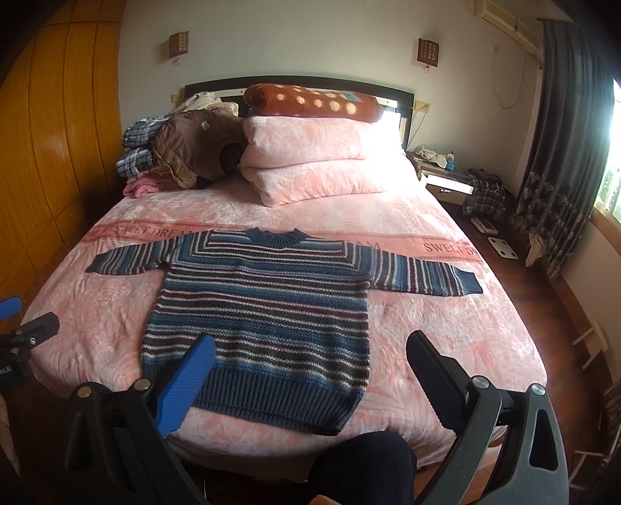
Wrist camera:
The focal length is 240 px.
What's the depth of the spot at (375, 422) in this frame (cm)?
33
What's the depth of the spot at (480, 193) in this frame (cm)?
176
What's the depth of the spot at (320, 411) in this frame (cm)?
34
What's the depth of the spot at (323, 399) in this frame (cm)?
35
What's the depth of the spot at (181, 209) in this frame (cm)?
83
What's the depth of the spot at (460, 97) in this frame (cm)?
147
